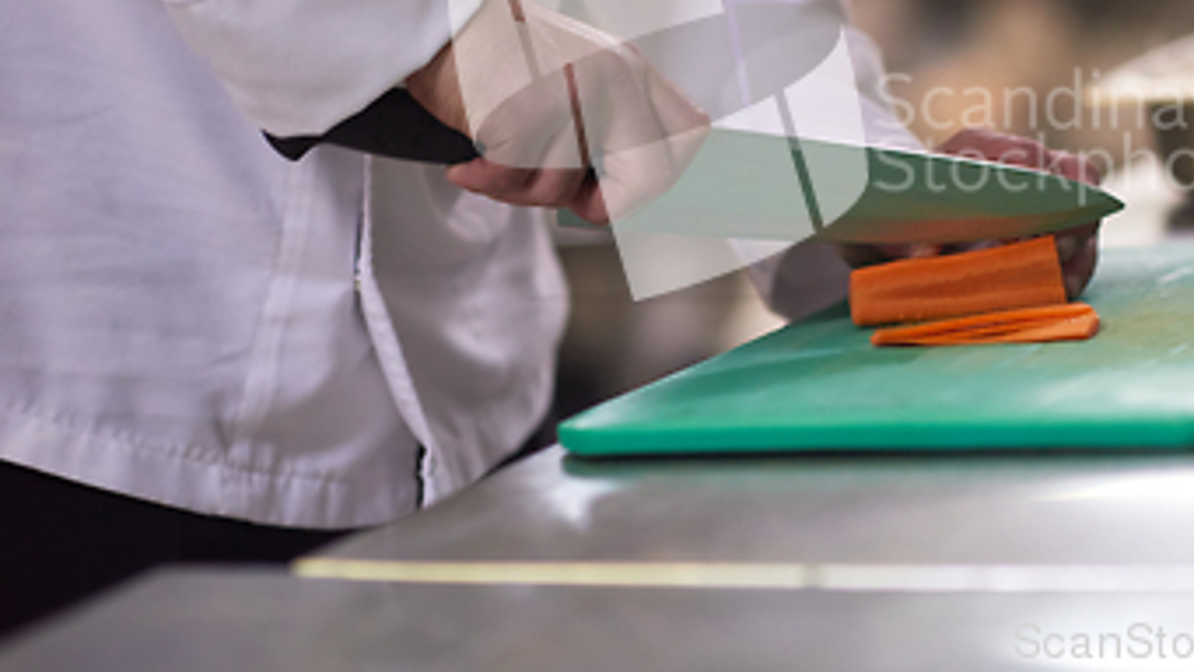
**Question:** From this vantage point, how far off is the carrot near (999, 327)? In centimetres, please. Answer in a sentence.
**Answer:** Looking through the camera, the carrot near (999, 327) is about 114.6cm away.

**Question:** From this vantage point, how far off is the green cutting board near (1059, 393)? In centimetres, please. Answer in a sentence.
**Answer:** Looking through the camera, the green cutting board near (1059, 393) is about 102.6cm away.

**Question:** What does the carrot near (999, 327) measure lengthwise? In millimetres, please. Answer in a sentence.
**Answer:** A ruler laid along the carrot near (999, 327) would read about 101mm.

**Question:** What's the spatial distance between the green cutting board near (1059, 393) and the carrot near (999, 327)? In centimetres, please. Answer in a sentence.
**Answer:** The 3D distance between the green cutting board near (1059, 393) and the carrot near (999, 327) comes to 12.3cm.

